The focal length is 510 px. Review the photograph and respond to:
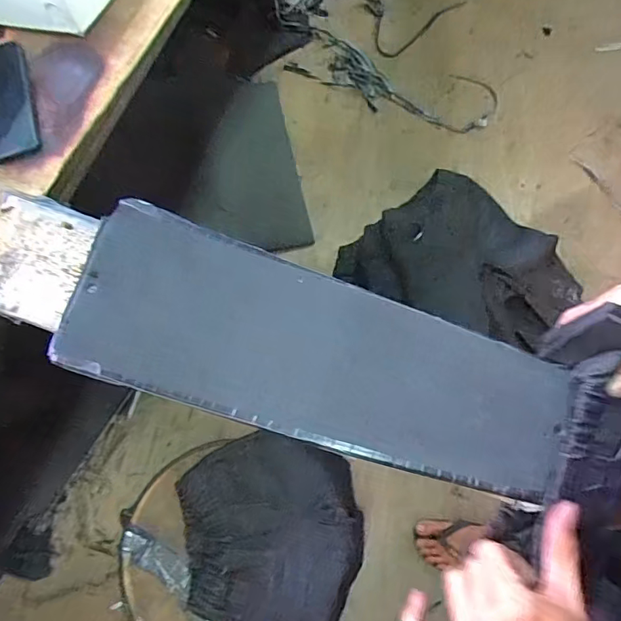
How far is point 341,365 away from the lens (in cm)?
44.0

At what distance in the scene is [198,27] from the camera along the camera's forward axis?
1491 millimetres

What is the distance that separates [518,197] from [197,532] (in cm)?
121.1

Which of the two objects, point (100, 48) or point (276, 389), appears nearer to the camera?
point (276, 389)

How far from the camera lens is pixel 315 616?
0.771 metres

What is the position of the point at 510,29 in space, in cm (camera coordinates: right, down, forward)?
(63.4, -89.2, 161.6)

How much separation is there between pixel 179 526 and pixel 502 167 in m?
1.275

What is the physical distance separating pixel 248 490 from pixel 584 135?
1.382m

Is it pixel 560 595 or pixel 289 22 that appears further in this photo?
pixel 289 22

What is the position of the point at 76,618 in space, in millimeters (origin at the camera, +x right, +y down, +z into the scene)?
(-510, 672, 1111)

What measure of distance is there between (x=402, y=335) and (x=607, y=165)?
4.468 feet

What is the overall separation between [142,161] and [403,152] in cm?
73.7

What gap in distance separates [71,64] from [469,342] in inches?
21.91

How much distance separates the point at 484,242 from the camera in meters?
1.144

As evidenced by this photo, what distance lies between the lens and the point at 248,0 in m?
1.559

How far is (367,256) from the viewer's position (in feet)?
3.892

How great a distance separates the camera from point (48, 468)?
3.853ft

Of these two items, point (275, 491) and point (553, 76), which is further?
point (553, 76)

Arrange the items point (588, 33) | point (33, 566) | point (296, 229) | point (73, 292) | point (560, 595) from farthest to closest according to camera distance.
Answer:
point (588, 33) > point (296, 229) > point (33, 566) > point (73, 292) > point (560, 595)

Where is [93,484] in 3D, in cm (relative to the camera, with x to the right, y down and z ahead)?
(-50.5, 40.4, 118.6)

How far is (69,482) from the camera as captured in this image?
1182mm

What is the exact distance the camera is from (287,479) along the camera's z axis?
32.90 inches

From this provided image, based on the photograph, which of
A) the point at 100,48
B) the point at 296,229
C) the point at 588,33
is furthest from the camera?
the point at 588,33
